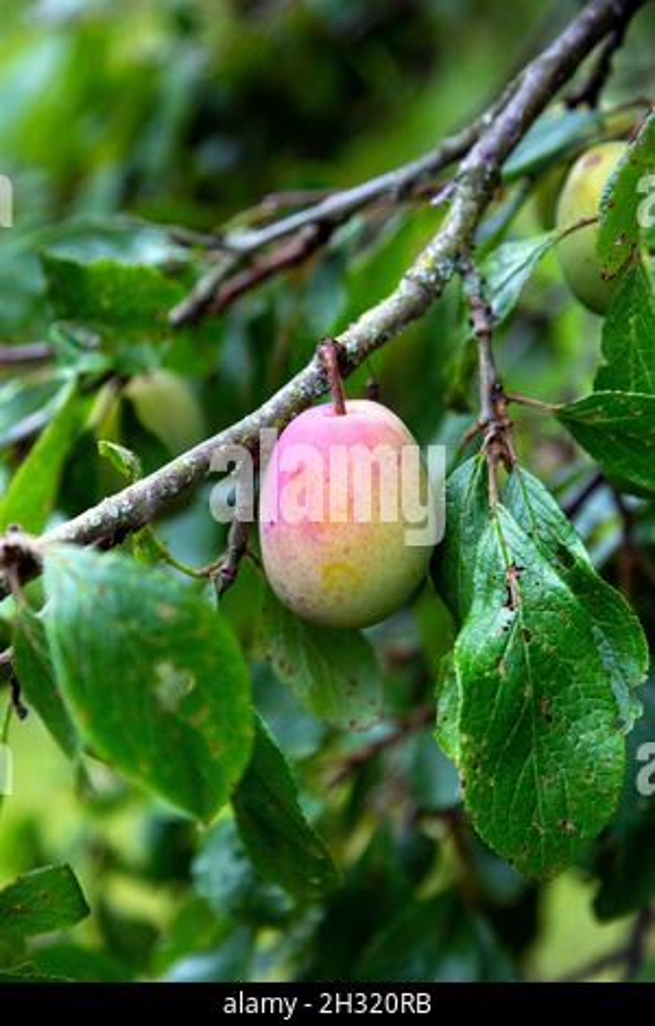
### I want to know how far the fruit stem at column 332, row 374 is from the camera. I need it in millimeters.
418 mm.

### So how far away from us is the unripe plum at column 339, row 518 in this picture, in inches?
16.2 in.

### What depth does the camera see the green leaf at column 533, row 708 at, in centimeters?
40.0 cm.

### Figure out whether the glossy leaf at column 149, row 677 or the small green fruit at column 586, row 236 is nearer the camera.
The glossy leaf.

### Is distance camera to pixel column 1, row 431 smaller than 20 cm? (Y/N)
N.

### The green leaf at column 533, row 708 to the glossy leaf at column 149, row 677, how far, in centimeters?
7.4 cm.

